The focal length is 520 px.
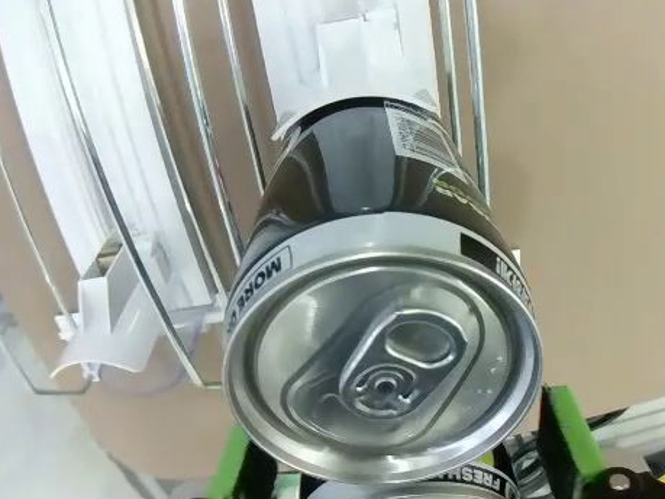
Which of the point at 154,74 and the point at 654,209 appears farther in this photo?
the point at 654,209

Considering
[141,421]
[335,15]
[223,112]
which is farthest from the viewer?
[141,421]

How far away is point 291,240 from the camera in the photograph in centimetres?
8.2

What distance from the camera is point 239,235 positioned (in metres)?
0.24

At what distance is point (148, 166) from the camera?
216 mm

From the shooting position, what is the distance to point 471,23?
0.18 m

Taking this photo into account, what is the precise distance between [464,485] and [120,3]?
20.3 centimetres

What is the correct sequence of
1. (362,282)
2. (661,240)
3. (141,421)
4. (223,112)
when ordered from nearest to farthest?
(362,282)
(223,112)
(661,240)
(141,421)

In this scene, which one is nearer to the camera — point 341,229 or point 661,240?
point 341,229

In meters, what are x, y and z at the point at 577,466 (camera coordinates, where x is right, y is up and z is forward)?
(0.053, -0.048, 0.100)

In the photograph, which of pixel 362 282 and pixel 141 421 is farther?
pixel 141 421

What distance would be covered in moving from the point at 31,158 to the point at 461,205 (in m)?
0.22

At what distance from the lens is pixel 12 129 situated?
0.702 ft

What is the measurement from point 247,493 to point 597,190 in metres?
0.20

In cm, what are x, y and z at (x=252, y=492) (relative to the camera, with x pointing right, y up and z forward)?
(-2.0, -5.8, 11.6)

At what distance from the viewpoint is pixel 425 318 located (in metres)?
0.08

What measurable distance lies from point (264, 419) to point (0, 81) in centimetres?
21.1

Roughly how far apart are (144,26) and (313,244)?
0.536 ft

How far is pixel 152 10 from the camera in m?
0.19

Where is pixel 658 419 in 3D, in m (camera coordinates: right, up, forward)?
(0.376, -0.198, 0.504)

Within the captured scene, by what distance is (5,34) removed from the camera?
0.613ft

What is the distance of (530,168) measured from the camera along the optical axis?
0.22m

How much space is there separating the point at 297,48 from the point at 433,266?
0.15 m
